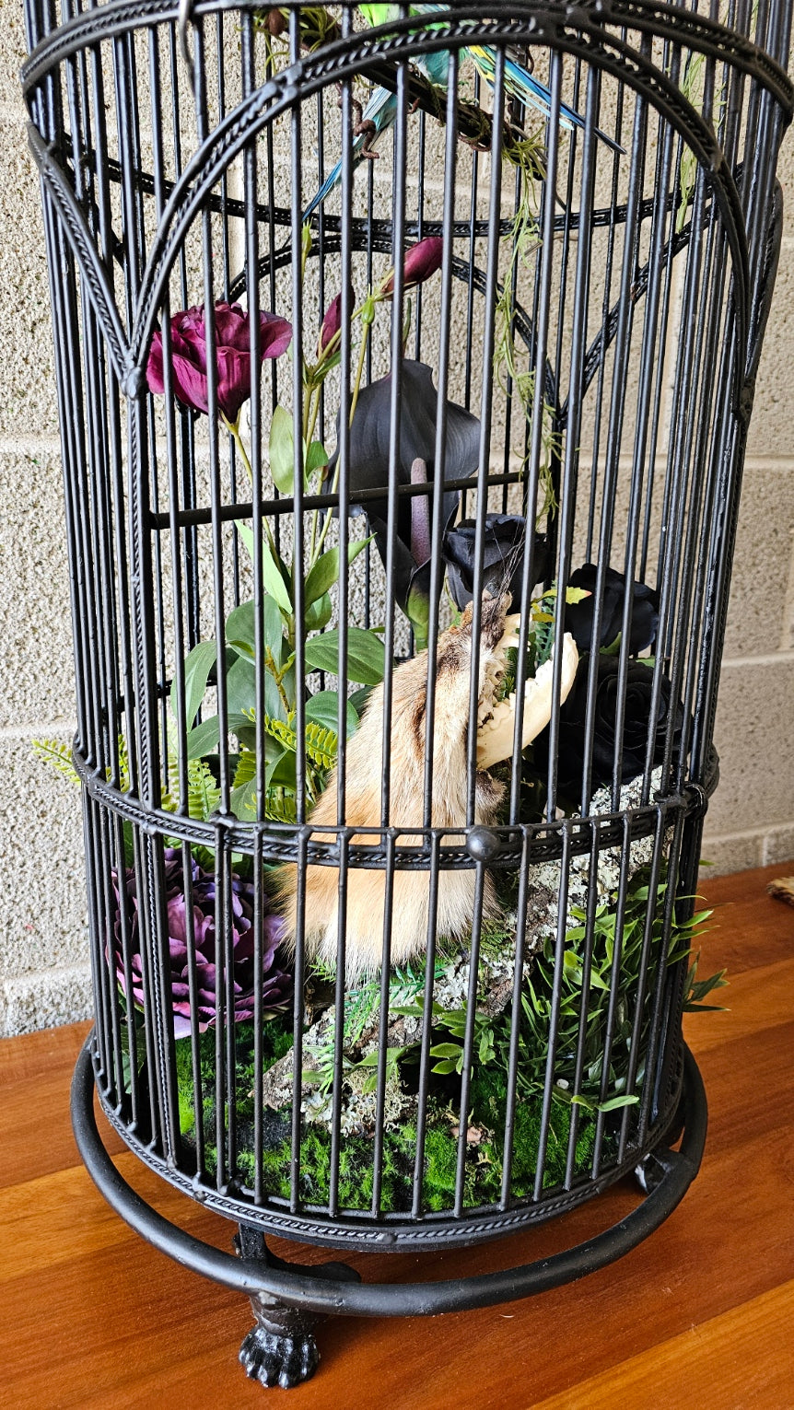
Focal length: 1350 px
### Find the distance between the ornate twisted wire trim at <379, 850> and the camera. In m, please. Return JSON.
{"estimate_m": 0.711}

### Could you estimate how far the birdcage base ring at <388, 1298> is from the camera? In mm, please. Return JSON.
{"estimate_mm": 753}

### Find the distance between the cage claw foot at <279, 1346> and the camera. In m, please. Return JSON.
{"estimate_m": 0.783}

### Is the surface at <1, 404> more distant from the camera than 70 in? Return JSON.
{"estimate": false}

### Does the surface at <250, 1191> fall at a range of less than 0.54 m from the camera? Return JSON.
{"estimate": false}

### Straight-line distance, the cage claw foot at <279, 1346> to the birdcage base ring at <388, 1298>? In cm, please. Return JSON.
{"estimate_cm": 8.1}

